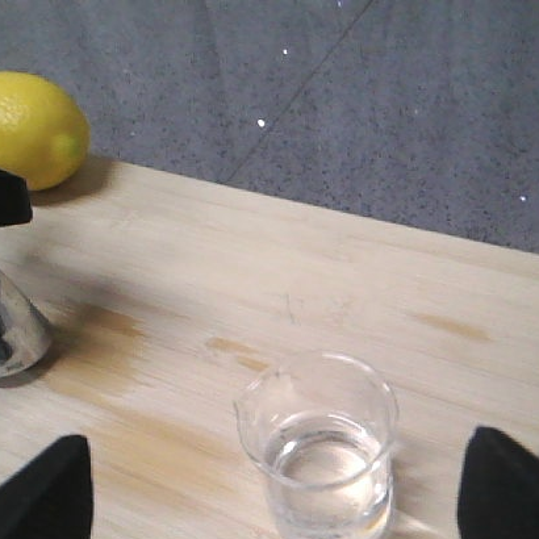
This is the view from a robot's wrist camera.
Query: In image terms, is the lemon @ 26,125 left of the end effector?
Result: yes
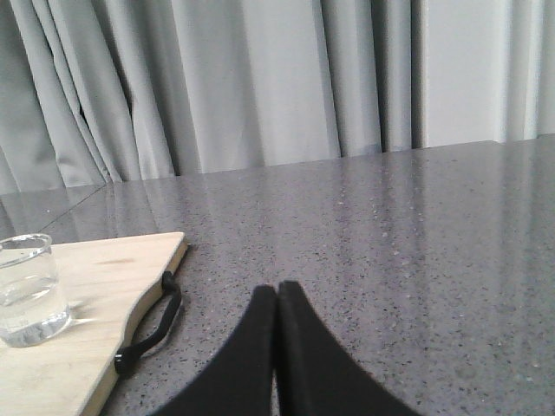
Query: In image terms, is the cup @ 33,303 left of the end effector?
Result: yes
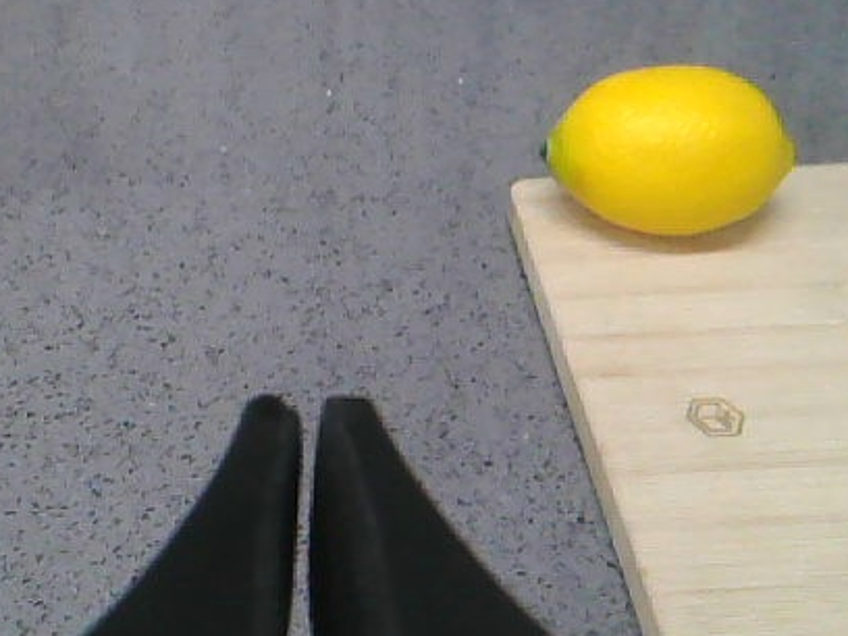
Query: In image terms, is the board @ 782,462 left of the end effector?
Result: no
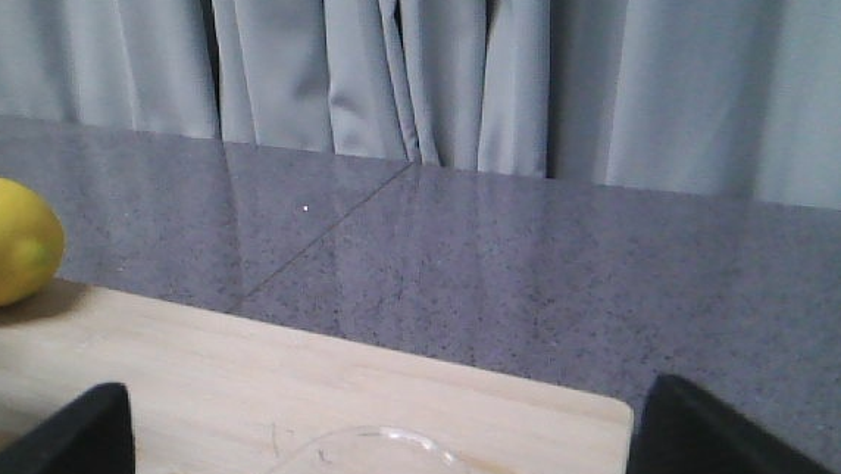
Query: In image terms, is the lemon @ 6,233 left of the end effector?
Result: yes
